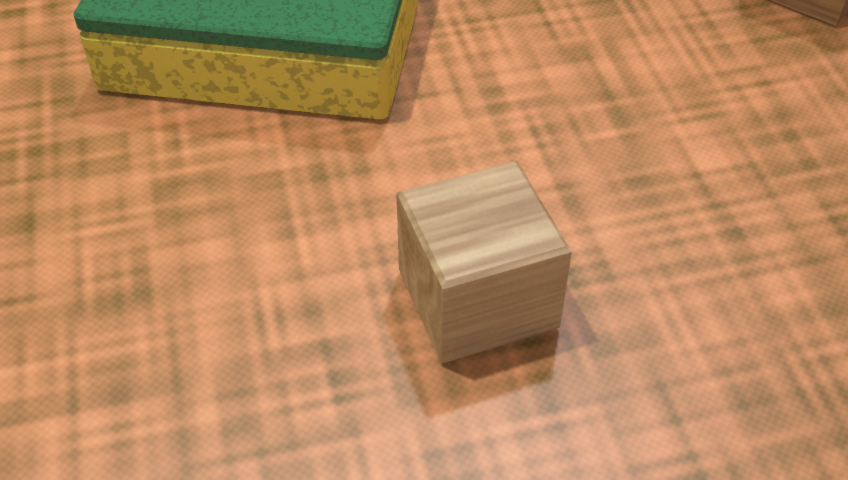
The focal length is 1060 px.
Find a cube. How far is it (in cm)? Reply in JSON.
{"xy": [481, 260], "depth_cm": 23.0}
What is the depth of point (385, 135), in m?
0.300
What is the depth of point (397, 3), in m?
0.294
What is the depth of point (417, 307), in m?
0.257
